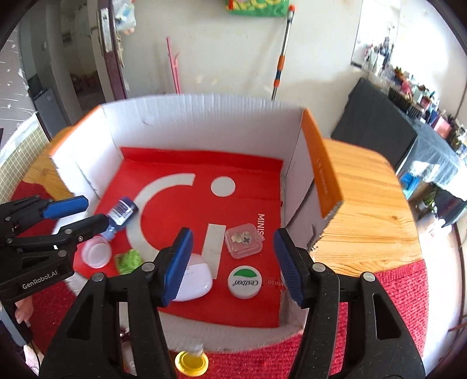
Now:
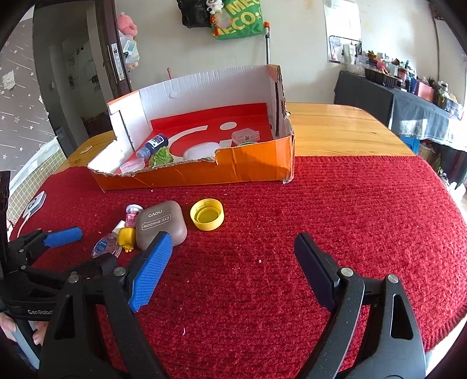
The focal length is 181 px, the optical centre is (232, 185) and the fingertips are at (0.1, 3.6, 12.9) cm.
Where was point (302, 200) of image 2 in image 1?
[288, 351]
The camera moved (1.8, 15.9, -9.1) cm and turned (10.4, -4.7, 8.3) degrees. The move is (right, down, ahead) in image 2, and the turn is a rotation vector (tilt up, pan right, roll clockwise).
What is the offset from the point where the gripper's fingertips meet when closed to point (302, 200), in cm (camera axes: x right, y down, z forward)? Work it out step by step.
Same point in image 1: (288, 351)
Lens distortion: too large to triangulate
Depth by eye ≈ 17.0 cm
Right of the camera ≈ 7.0 cm
Down from the camera ≈ 1.4 cm
Offset = (right, down, depth) - fingertips = (7.0, 1.4, 17.0) - (0.1, 3.6, 12.9) = (6.9, -2.2, 4.1) cm
If I closed now, would that point be between the fingertips? no
